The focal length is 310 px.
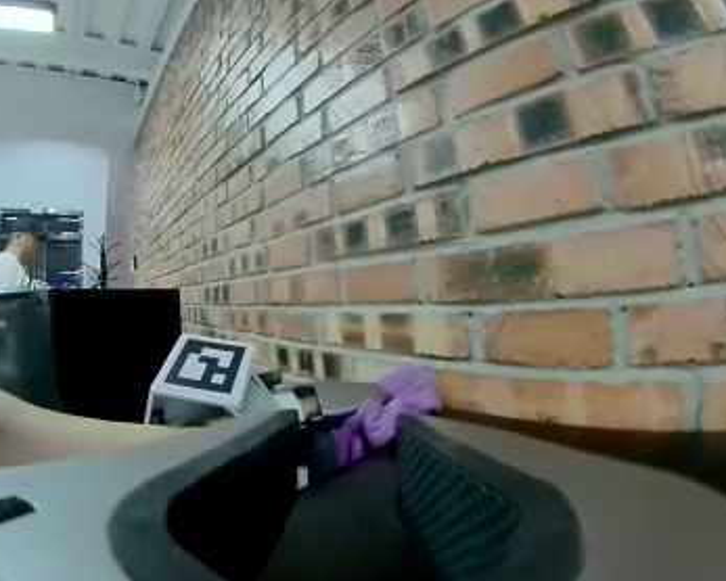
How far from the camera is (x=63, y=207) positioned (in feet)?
6.558

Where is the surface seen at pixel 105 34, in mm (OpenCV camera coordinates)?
(-1704, -1684, 1294)

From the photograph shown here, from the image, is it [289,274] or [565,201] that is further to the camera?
[289,274]

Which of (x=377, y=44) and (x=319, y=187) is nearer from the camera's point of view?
(x=377, y=44)

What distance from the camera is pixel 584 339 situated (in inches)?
9.24

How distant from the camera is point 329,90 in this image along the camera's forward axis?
0.416 metres

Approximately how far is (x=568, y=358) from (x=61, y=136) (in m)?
3.149

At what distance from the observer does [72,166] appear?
1.894 meters

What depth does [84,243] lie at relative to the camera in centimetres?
223.3

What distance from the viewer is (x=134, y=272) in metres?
1.899

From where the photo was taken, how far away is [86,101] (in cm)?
165.5

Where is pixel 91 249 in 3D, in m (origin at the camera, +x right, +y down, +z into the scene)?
(-2.483, -0.323, 2.279)

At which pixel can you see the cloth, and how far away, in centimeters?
(388,408), 26.1 centimeters

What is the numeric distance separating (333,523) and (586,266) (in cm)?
25.5

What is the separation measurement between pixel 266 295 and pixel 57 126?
107.25 inches

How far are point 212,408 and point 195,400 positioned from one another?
13mm

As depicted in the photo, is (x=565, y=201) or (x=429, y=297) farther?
(x=429, y=297)

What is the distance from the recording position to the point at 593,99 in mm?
203
